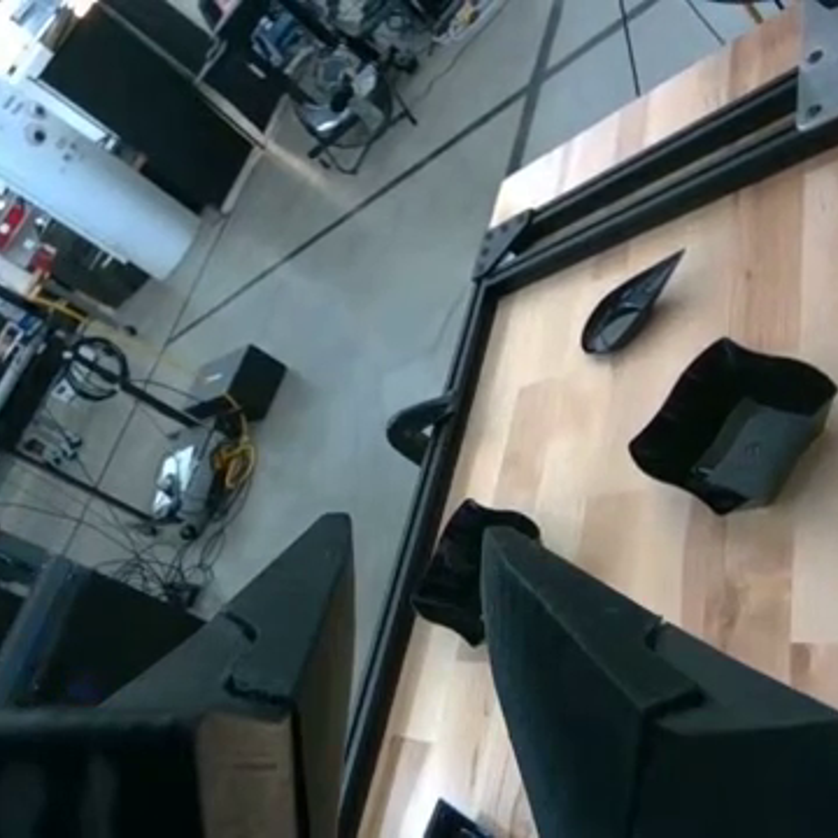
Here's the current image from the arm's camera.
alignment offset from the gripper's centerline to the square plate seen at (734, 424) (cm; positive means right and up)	20.7, -9.0
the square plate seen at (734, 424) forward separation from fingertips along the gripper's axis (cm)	30.5
